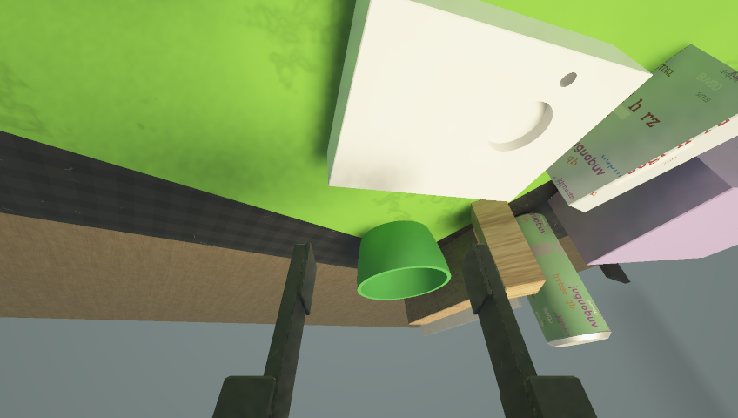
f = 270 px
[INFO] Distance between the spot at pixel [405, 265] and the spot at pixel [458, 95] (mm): 160
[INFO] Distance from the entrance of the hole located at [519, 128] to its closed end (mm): 8
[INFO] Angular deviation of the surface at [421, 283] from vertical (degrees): 5
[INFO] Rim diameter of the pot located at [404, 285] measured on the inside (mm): 94
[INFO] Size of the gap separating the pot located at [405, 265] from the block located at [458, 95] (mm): 76
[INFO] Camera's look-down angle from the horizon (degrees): 35
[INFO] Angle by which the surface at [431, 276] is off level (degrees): 84
